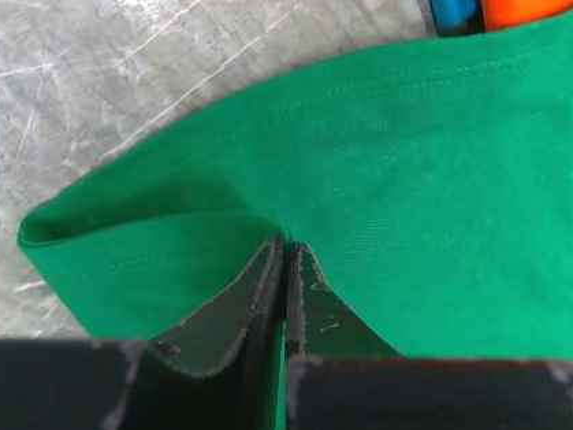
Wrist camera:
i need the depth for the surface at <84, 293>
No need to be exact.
0.19 m
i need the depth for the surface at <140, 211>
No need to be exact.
0.19 m
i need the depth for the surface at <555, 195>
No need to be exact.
0.27 m
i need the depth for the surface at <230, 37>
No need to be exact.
0.19 m
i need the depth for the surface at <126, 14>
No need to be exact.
0.18 m
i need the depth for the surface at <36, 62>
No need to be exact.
0.17 m
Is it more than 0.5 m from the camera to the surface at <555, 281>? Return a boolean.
False
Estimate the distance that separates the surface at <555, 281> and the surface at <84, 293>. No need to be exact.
0.25 m
